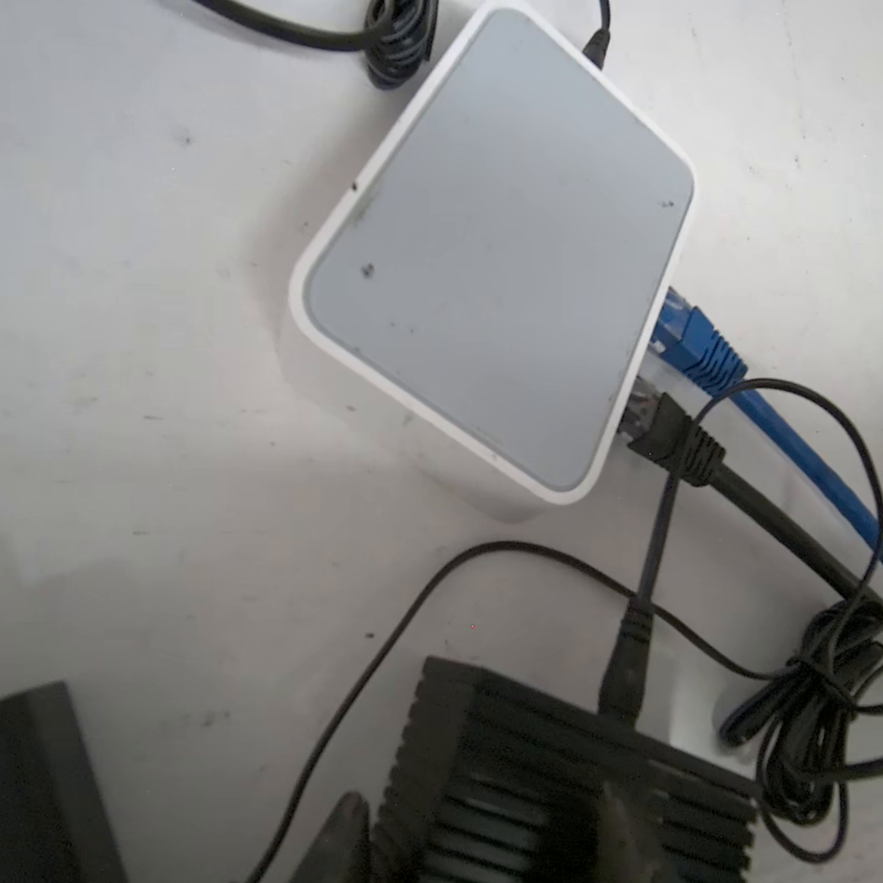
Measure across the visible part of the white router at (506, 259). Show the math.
True span ≈ 7.0 cm
Opposite edges: (364, 167), (646, 349)
Span in pixels = sqrt((646 - 364)^2 + (349 - 167)^2) = 336 px
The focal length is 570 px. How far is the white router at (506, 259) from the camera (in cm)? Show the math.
Distance from the camera = focal length * true span / span in pixels = 570 * 7.0 / 336 = 11.9 cm
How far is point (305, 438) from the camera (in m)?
0.117
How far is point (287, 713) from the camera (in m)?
0.106
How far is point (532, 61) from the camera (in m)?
0.134
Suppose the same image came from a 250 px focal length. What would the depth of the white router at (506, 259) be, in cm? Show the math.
Distance from the camera = focal length * true span / span in pixels = 250 * 7.0 / 336 = 5.2 cm
